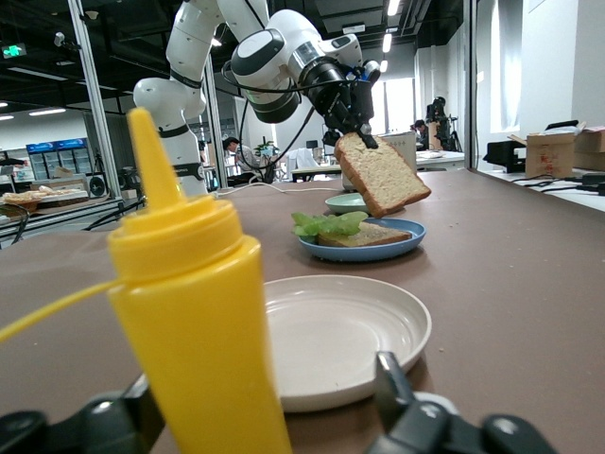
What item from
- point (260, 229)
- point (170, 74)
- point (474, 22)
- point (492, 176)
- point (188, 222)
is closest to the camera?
point (188, 222)

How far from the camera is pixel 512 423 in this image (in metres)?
0.096

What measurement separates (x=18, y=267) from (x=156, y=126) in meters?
0.558

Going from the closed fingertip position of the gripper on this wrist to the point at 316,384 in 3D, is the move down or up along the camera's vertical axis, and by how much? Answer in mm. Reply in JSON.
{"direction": "down", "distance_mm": 45}

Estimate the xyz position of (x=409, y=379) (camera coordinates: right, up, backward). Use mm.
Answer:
(72, -104, -250)

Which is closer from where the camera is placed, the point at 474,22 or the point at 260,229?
the point at 260,229

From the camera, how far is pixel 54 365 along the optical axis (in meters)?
0.311

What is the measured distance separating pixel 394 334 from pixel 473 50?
1540 millimetres

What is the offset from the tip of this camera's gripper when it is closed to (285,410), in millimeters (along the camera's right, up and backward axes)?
(-1, -48, -50)

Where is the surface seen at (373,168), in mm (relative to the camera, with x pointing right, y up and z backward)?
(96, 83, -510)

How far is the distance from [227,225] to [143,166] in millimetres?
32

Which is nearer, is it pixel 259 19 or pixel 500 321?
pixel 500 321

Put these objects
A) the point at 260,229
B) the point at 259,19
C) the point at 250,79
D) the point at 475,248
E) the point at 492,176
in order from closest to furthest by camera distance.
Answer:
the point at 475,248, the point at 250,79, the point at 259,19, the point at 260,229, the point at 492,176

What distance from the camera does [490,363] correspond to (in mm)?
258

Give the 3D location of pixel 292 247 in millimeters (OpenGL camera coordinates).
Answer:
(-21, -31, -613)

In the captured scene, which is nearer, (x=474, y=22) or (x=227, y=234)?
(x=227, y=234)

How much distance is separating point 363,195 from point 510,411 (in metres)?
0.338

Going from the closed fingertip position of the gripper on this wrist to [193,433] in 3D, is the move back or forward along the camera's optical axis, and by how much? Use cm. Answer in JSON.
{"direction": "back", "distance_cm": 3.4}

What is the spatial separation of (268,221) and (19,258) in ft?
1.662

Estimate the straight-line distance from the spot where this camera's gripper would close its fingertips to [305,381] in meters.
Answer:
0.097

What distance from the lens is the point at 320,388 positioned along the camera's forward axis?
0.240 meters

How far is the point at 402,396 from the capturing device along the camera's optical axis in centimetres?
11.5

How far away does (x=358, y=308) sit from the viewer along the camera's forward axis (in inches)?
13.66

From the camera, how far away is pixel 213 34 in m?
1.000

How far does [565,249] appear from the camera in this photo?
474 millimetres

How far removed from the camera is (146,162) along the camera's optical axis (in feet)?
0.373

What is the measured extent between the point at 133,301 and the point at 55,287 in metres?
0.518
